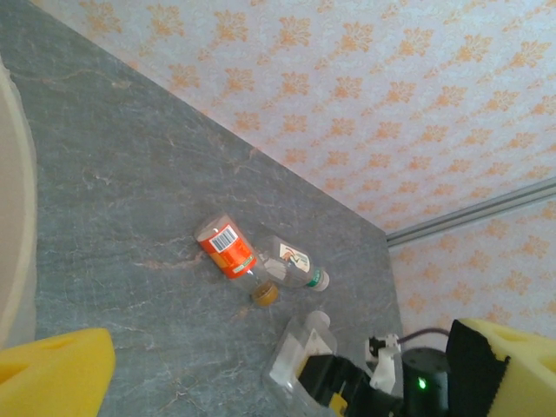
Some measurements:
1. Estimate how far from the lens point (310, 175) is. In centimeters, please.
around 80.7 centimeters
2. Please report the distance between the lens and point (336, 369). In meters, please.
around 0.443 meters
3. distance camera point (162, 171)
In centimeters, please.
around 51.6 centimeters
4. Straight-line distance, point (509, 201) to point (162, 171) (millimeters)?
around 838 millimeters
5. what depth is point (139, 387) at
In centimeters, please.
around 38.4 centimeters
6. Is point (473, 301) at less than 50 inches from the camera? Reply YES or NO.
YES
